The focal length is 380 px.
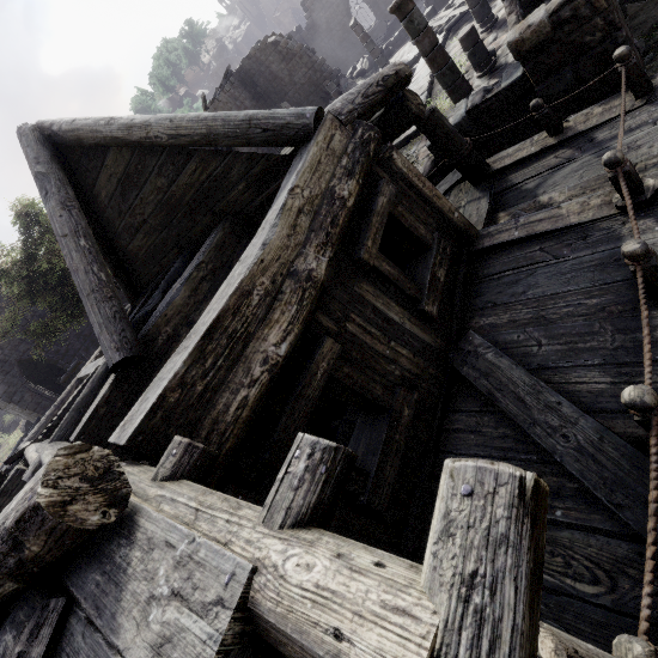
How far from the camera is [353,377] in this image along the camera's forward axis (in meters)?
4.02

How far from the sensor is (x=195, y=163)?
18.8 feet

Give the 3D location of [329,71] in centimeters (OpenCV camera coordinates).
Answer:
(-1, -1815, 2673)

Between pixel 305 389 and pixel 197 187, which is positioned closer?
pixel 305 389

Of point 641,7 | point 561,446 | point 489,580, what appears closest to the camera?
point 489,580

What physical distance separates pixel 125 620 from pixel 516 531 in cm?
161

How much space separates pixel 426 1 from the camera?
22236 mm

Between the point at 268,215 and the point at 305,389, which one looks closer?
the point at 305,389

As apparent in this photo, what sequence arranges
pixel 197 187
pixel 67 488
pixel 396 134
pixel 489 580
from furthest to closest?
1. pixel 396 134
2. pixel 197 187
3. pixel 67 488
4. pixel 489 580

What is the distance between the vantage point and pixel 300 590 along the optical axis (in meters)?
1.28

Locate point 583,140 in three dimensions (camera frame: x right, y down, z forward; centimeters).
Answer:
(396, -295, 609)

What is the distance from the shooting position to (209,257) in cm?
600

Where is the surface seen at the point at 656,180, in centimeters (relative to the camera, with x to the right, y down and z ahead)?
(375, -172, 451)

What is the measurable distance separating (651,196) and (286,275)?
425 centimetres

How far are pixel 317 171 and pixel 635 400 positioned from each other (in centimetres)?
360

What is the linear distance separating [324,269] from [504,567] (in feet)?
10.5

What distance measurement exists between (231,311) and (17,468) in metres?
6.82

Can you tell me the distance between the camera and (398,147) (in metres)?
14.7

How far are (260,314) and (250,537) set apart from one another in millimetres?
2194

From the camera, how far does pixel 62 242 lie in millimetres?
5301

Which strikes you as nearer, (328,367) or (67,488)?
(67,488)

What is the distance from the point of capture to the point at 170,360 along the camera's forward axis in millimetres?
3223

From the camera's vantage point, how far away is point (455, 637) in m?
1.02
